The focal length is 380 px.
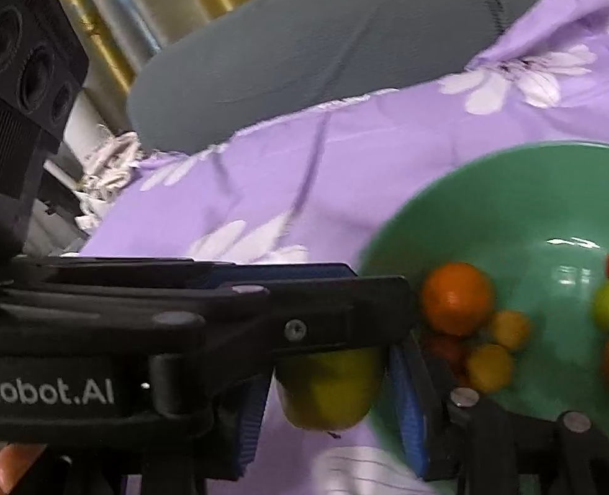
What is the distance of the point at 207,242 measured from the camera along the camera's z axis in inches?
16.02

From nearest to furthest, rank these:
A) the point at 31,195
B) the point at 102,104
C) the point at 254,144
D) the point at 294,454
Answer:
the point at 31,195 → the point at 294,454 → the point at 254,144 → the point at 102,104

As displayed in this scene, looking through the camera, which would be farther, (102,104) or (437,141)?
(102,104)

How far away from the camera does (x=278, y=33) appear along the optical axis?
1.868 feet

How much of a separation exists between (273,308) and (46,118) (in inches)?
3.97

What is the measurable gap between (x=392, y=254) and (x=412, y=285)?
27 mm

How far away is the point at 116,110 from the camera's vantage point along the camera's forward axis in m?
1.223

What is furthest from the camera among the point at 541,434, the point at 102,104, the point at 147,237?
the point at 102,104

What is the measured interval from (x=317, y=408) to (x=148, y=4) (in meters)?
1.208

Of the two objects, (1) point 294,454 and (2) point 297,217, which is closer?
(1) point 294,454

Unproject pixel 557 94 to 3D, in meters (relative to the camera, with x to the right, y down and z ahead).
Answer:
(0.269, -0.163, 0.318)

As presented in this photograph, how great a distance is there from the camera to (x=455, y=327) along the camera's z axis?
7.91 inches

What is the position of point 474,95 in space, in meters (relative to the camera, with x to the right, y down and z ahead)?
(0.201, -0.180, 0.395)

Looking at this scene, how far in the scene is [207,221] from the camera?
17.42 inches

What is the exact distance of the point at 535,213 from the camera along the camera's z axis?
21.4 centimetres

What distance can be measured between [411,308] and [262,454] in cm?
18.4

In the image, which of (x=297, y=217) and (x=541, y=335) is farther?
(x=297, y=217)

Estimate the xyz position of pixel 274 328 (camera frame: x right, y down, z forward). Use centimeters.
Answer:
(-0.6, 1.7, 7.8)

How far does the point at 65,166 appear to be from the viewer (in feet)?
4.577

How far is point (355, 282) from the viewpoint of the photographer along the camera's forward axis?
9.4 cm

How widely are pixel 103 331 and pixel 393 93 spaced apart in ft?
1.756

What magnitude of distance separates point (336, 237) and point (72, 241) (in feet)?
6.821

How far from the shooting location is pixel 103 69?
1105 mm
